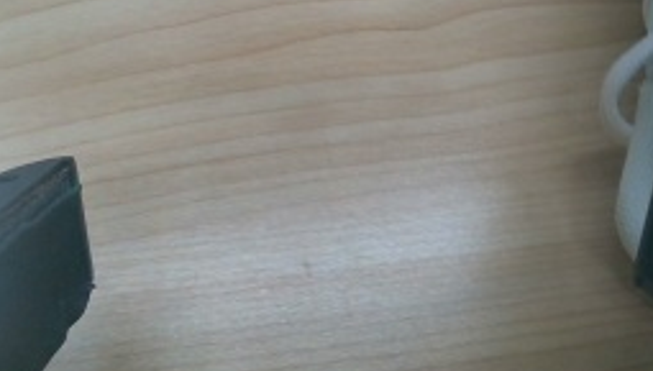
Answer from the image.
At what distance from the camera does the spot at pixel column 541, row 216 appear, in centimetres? 13.6 centimetres
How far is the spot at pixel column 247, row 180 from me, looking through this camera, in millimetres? 131 millimetres
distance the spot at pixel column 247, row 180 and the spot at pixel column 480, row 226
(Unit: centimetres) 5.6 centimetres
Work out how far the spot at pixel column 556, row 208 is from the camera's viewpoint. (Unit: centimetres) 13.8 centimetres
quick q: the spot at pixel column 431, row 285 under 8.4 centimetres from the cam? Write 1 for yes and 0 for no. 0
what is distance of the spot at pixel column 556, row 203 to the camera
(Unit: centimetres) 13.9 centimetres
